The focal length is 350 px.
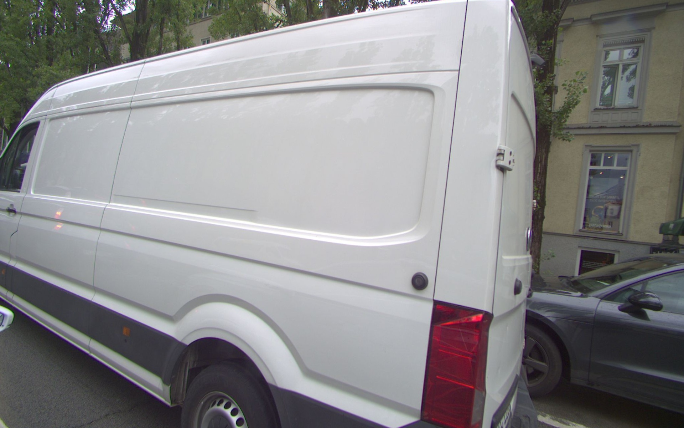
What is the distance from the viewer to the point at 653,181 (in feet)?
39.2

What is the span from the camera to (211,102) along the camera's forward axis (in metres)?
2.13

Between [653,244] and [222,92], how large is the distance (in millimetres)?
14867

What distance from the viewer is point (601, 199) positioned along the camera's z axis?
13120 mm

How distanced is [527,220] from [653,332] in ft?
9.73

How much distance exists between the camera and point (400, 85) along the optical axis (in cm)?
128

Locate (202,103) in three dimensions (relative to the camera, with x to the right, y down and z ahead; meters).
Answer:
(-0.88, -0.71, 2.18)

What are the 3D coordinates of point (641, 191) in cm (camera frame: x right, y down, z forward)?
(1024, -107, 1209)

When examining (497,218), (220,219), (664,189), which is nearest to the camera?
(497,218)

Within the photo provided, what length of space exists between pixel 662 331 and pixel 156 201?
13.9 feet

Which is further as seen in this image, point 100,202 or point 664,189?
point 664,189

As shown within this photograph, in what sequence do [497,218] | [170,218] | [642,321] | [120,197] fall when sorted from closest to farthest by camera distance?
[497,218]
[170,218]
[120,197]
[642,321]

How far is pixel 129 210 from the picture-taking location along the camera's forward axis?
2.38m

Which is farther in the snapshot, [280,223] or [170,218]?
[170,218]

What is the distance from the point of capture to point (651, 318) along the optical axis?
10.2 feet

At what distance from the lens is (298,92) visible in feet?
5.36

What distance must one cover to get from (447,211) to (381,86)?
515 mm

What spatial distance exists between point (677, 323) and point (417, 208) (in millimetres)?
3339

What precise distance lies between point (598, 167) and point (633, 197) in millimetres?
1436

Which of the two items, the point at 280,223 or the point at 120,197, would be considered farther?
the point at 120,197

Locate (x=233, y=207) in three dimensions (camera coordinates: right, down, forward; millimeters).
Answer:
(-573, -82, 1839)

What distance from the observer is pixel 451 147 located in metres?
1.38

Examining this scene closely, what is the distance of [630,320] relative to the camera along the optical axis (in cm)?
317
